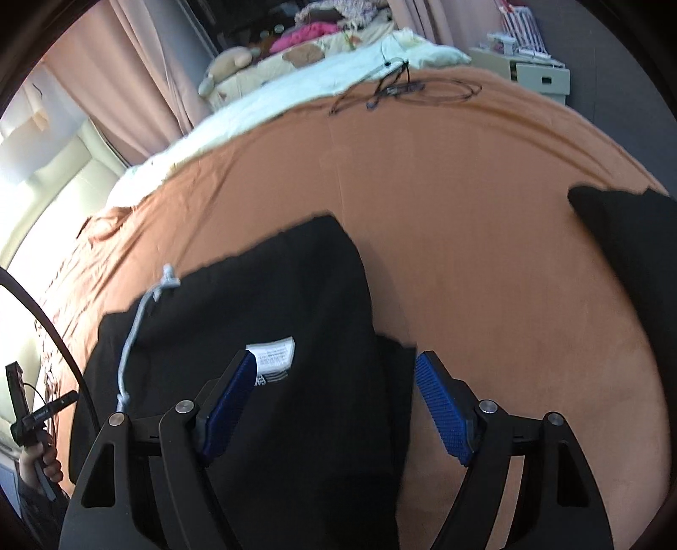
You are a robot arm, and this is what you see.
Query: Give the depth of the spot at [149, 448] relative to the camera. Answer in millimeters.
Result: Approx. 58 millimeters.
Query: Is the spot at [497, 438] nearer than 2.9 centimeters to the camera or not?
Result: No.
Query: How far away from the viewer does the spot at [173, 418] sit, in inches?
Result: Approx. 2.6 inches.
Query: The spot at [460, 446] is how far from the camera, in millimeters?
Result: Approx. 63 millimeters.
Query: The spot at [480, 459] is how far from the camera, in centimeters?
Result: Approx. 5.1 centimeters.
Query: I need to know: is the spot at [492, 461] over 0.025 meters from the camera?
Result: Yes.
